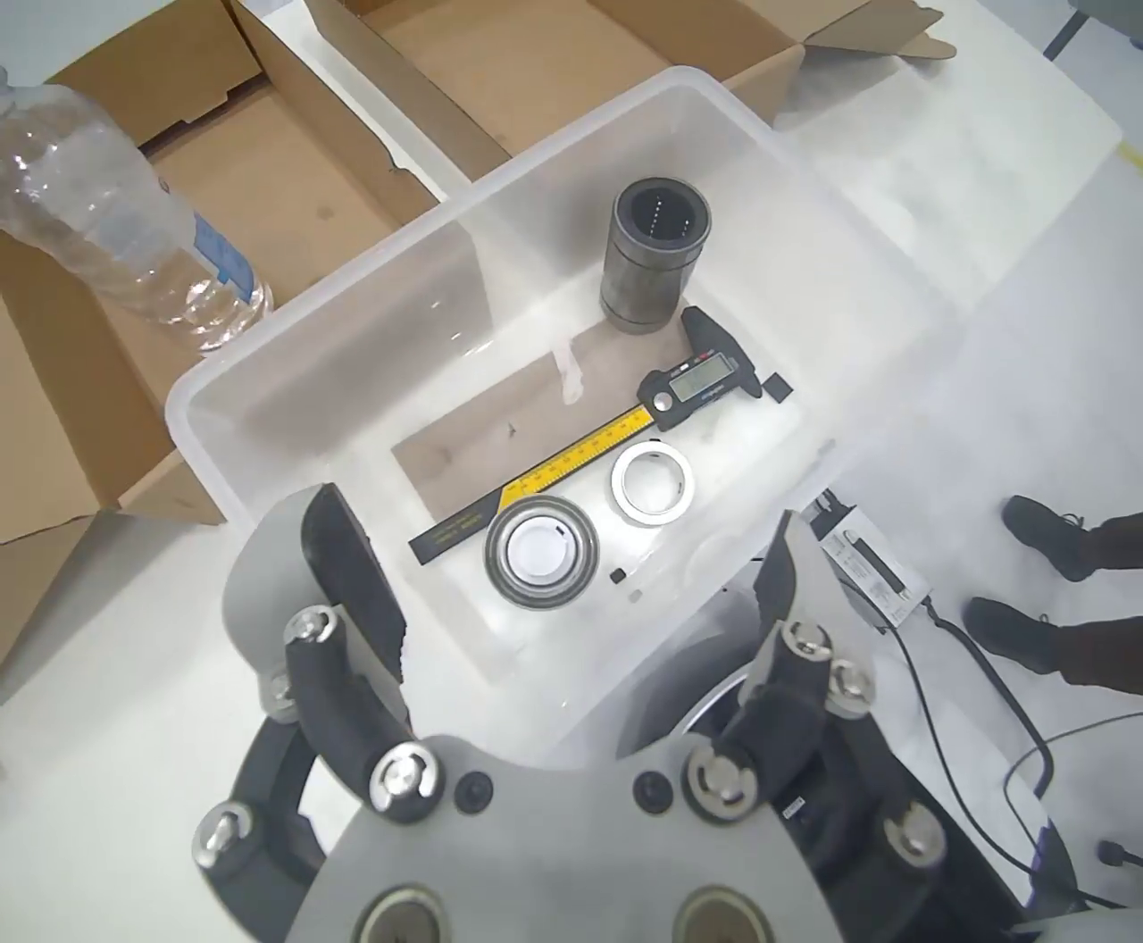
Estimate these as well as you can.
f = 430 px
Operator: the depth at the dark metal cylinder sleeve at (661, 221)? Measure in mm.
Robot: approx. 225 mm
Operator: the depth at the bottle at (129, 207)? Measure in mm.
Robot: approx. 165 mm
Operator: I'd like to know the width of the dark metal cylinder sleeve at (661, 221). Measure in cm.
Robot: approx. 4.7 cm
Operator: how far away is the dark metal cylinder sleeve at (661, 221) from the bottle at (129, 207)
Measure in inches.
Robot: approx. 9.7 in
